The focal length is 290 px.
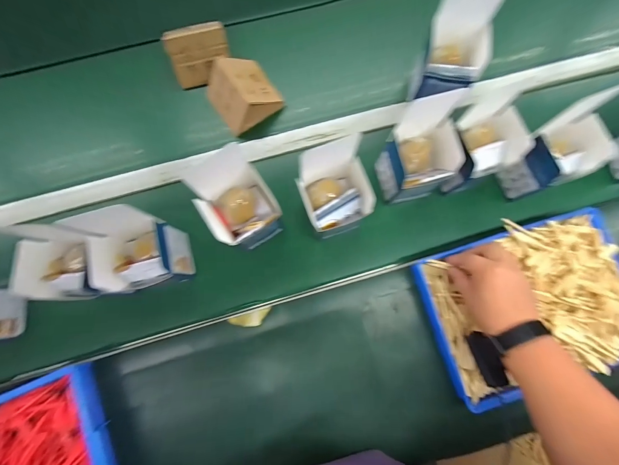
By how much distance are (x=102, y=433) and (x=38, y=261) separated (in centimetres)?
26.1

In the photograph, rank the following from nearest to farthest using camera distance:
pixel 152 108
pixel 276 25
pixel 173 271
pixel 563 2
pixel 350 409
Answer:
pixel 173 271
pixel 350 409
pixel 276 25
pixel 563 2
pixel 152 108

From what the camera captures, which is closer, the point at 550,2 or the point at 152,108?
the point at 550,2

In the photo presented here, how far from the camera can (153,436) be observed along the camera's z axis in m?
0.435

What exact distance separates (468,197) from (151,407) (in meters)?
0.688

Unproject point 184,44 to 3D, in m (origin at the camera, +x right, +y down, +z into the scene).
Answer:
(-0.206, -0.311, 0.474)

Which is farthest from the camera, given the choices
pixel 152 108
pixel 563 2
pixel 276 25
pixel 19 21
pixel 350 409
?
pixel 152 108

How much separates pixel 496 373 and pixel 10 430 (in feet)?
2.175

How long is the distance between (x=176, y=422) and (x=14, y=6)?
1.137 metres

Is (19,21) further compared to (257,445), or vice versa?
(19,21)

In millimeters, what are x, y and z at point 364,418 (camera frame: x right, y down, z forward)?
(91, 309, 477)

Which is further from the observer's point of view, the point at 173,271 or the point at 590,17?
the point at 590,17

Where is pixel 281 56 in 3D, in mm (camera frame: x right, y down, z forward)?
(-61, -375, 611)

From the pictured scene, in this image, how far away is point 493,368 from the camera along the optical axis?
1.217ft

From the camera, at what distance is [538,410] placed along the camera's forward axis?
1.068 ft

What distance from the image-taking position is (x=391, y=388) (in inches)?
18.92

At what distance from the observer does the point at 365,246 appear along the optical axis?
2.074ft

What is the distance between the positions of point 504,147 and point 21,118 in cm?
178.7

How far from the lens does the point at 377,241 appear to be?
0.631m

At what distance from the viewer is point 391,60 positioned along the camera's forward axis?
1.976ft

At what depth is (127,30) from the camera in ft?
3.527

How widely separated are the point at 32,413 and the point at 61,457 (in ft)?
0.254

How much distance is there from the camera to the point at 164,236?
0.411 meters
